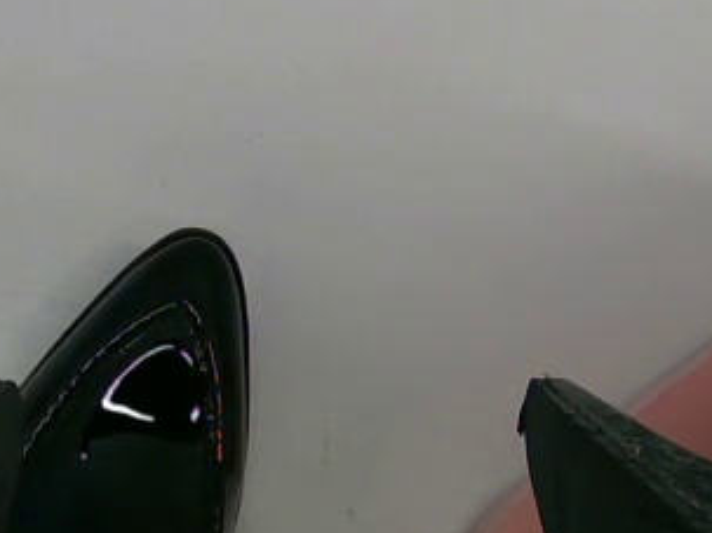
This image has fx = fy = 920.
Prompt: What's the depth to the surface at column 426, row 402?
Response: 15.3 inches

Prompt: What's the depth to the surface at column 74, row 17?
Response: 15.1 inches

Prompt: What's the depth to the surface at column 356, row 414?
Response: 14.8 inches

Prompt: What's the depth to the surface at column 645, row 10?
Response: 19.5 inches

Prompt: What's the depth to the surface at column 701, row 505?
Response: 3.6 inches

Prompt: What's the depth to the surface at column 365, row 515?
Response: 14.4 inches

